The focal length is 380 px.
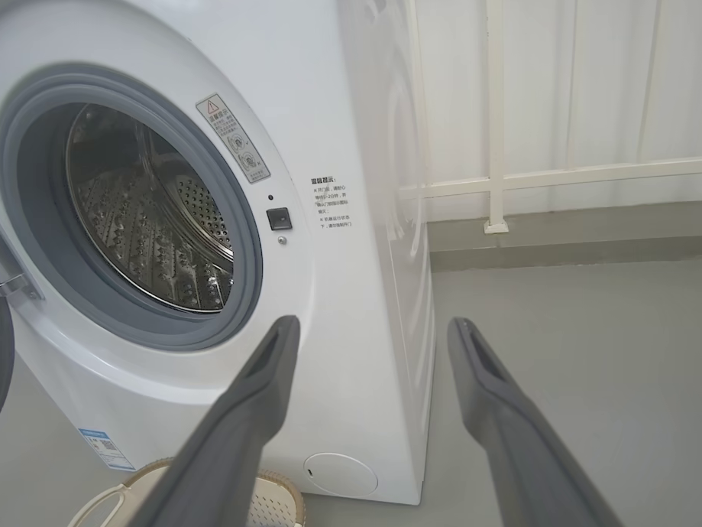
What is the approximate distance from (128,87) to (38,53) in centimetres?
9.6

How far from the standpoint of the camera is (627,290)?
868mm

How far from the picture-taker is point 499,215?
104.3 centimetres

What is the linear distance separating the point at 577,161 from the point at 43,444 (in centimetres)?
142.2

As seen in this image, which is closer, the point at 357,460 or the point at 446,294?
the point at 357,460

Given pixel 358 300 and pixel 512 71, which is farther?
pixel 512 71

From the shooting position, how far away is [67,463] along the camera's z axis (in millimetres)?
721

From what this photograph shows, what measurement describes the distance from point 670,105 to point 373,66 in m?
0.949

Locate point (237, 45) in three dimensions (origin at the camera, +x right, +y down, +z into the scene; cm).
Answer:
(-8.5, -16.2, 28.0)

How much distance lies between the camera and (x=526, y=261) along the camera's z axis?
996mm

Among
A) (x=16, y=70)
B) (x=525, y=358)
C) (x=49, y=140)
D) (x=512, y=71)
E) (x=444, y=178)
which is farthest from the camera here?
(x=444, y=178)

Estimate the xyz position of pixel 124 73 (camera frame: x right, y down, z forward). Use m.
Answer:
(-0.198, -0.166, 0.327)

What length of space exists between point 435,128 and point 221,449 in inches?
41.19

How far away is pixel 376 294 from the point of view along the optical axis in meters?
0.355

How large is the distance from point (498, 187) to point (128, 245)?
882mm

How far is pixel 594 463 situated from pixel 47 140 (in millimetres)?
832

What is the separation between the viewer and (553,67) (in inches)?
34.85

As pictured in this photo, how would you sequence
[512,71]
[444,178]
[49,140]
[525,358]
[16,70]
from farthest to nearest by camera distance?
[444,178] > [512,71] > [525,358] > [49,140] > [16,70]

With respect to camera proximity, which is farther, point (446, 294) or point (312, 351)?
point (446, 294)

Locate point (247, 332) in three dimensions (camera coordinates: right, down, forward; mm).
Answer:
(-123, 82, 448)

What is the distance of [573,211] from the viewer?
3.592 feet

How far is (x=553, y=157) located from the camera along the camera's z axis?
983 mm

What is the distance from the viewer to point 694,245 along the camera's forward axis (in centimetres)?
88.4
